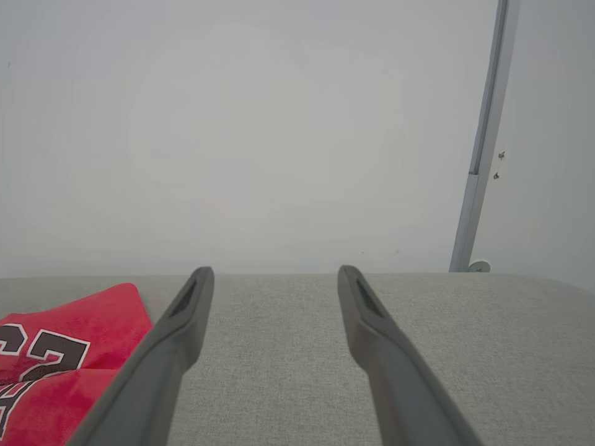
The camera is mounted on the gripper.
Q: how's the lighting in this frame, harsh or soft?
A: It's soft and fairly even, with no harsh shadows.
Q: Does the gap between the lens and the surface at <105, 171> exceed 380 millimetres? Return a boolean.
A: True
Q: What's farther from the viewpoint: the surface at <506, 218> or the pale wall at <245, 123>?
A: The surface at <506, 218>
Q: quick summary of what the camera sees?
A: Two dark gripper fingers over a grey textured surface, with red fabric with white and black lettering at the lower left and a pale wall behind.
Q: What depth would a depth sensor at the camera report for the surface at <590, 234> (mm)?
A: About 672 millimetres
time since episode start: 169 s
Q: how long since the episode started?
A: It's been 169 s since the episode started.
